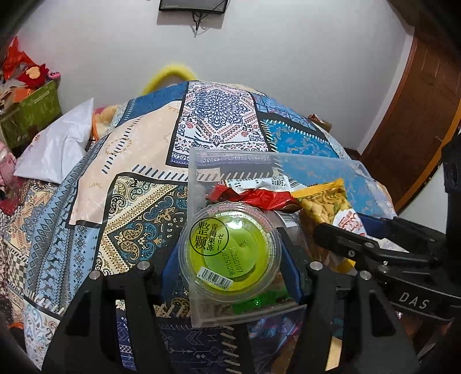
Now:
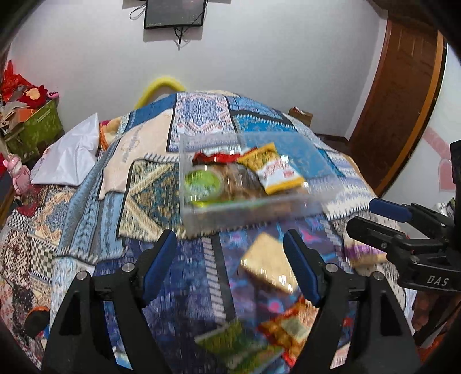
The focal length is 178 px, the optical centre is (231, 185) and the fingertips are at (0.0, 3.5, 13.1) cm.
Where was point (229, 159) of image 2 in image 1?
[274, 199]
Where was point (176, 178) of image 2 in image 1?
[179, 211]
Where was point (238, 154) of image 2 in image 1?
[287, 191]
